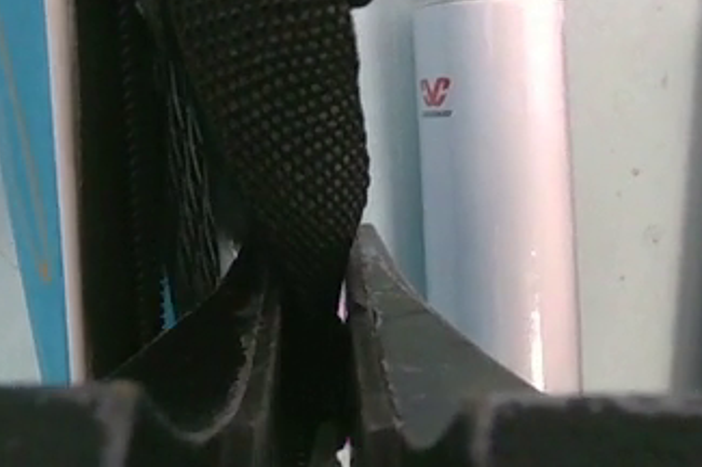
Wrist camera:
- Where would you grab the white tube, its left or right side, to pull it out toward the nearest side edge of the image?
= right
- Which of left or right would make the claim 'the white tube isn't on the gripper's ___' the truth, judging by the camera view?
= left
